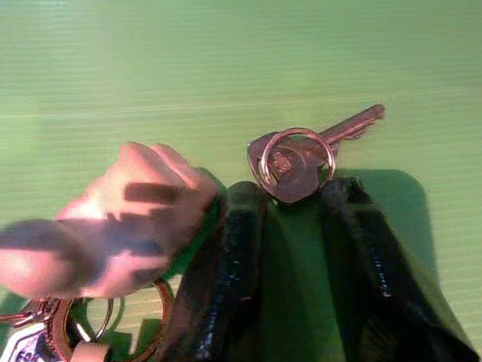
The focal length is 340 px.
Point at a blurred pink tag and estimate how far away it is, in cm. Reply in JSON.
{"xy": [117, 222], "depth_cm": 8.0}
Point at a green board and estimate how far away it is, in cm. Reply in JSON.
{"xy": [250, 46], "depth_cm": 13.0}
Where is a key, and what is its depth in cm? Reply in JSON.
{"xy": [292, 159], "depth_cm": 10.3}
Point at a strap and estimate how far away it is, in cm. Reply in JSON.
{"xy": [84, 355], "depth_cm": 8.3}
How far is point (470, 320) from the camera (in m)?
0.10
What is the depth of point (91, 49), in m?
0.13
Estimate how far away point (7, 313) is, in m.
0.08
